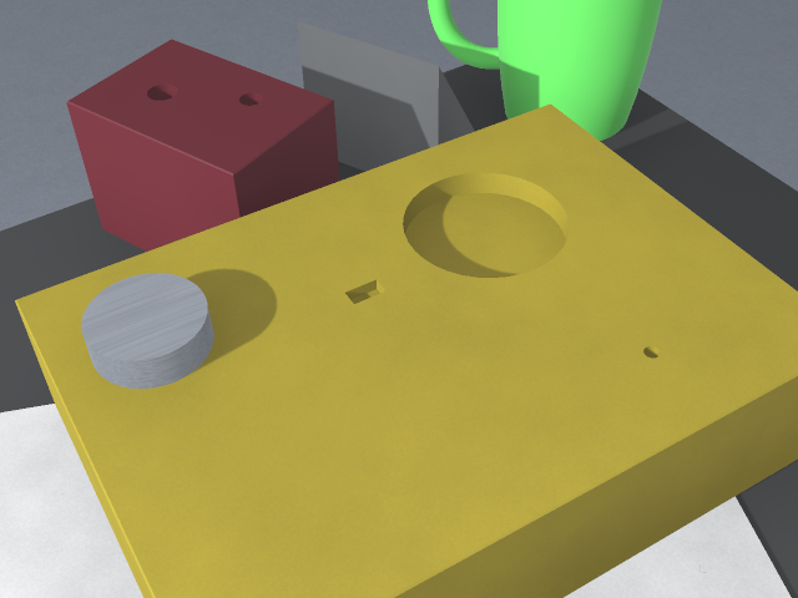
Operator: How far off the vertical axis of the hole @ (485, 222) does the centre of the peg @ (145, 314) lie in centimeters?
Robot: 11 cm
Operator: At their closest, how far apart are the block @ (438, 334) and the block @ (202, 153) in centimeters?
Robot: 1 cm
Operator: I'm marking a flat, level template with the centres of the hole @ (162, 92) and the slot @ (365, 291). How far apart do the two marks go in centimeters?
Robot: 13 cm
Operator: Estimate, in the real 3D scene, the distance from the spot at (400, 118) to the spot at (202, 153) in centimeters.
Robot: 10 cm
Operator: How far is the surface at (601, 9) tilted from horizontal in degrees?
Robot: 89 degrees
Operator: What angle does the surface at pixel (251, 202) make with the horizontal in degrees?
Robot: 90 degrees
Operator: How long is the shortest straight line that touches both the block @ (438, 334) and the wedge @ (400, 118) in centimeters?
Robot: 3 cm
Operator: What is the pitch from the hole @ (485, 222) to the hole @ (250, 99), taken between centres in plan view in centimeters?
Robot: 10 cm
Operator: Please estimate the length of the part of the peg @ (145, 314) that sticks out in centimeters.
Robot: 1 cm
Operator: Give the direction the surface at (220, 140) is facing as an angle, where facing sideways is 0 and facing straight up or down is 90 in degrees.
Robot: 90 degrees
